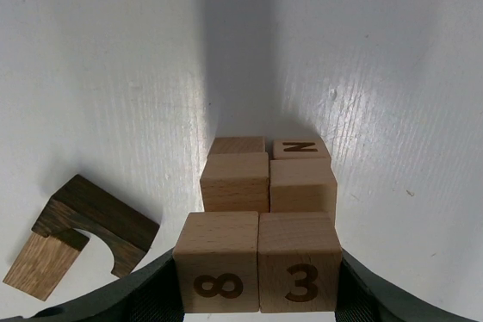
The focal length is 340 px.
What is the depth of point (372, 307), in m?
0.085
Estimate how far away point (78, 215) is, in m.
0.186
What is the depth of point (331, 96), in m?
0.185
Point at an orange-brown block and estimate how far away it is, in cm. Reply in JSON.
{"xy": [39, 263], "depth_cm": 22.0}
